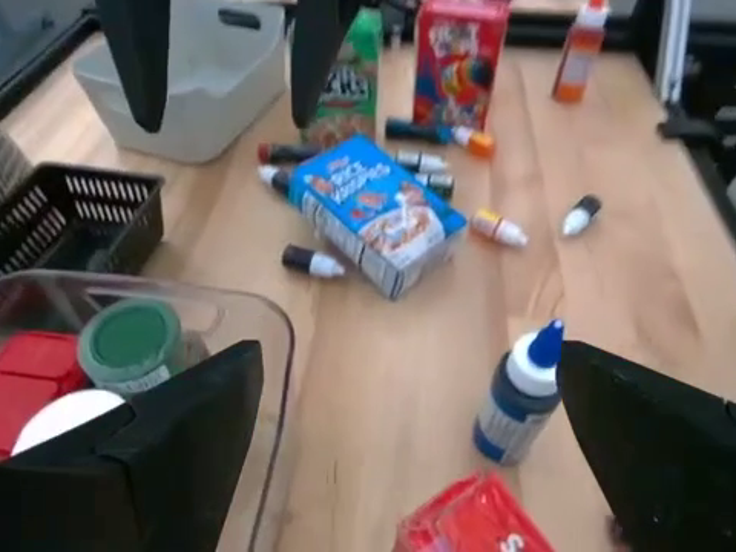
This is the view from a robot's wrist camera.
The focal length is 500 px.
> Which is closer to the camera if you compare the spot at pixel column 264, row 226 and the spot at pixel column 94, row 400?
The spot at pixel column 94, row 400 is closer.
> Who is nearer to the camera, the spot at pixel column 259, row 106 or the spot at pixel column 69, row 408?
It's the spot at pixel column 69, row 408.
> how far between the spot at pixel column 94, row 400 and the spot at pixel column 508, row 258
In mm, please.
I'd say 309 mm.
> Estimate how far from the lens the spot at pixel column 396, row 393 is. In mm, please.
Estimated at 324 mm.
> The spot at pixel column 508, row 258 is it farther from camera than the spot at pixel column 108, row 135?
no
